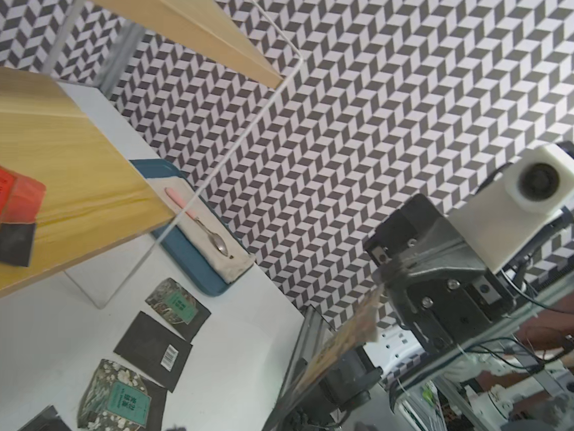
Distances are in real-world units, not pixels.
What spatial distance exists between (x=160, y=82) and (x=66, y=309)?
0.615 meters

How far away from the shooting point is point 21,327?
319mm

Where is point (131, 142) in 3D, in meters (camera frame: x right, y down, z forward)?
(-0.353, -0.152, 0.739)

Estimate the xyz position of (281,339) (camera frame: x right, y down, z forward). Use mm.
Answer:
(-13, 241, 686)

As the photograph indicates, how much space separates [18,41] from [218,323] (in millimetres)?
584

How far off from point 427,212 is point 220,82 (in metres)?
0.667

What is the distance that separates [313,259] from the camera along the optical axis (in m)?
0.856

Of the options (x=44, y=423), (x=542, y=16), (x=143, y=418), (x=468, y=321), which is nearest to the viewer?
(x=468, y=321)

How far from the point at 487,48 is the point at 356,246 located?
1.435 feet

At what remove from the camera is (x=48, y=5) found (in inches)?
22.61

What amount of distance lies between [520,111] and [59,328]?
843 mm

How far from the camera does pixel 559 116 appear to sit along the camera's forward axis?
70.4cm

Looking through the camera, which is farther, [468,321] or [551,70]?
[551,70]

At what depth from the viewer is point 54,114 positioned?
30.6cm

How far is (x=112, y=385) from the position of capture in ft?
1.146

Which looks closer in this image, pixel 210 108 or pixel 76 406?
pixel 76 406

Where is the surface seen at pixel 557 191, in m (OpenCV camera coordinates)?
(0.159, -0.013, 0.221)

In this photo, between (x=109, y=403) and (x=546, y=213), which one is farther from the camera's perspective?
(x=109, y=403)

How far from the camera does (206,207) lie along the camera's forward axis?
30.48 inches

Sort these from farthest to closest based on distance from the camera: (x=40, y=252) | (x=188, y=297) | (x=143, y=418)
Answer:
1. (x=188, y=297)
2. (x=143, y=418)
3. (x=40, y=252)

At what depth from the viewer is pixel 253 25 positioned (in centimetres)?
76.1

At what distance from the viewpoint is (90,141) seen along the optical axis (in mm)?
324

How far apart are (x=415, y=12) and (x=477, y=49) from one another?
0.131 metres
